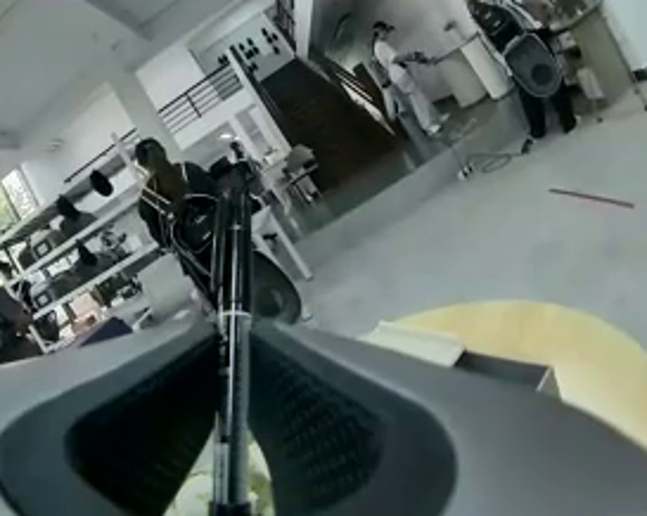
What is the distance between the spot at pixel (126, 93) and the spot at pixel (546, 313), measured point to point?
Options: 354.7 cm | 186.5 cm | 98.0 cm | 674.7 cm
354.7 cm
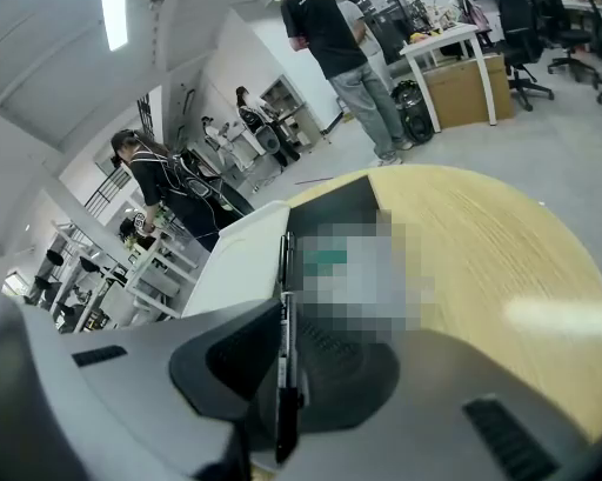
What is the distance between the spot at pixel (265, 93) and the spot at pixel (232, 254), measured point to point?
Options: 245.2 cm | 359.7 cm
359.7 cm
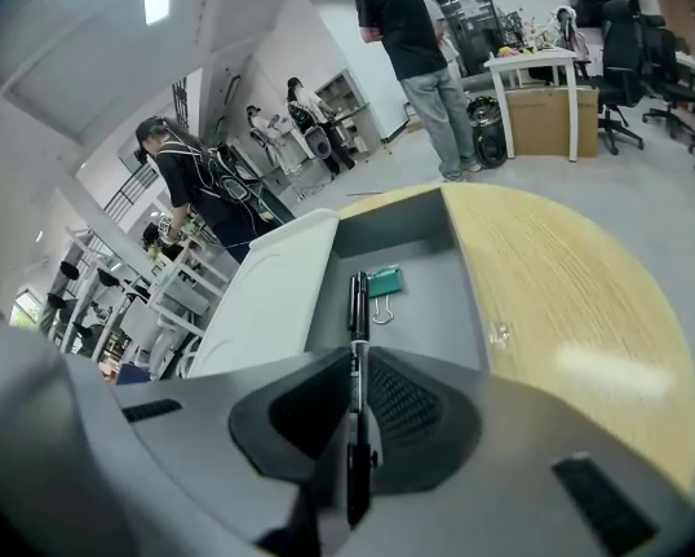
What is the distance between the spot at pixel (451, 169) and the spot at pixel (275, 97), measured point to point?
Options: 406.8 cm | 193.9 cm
406.8 cm
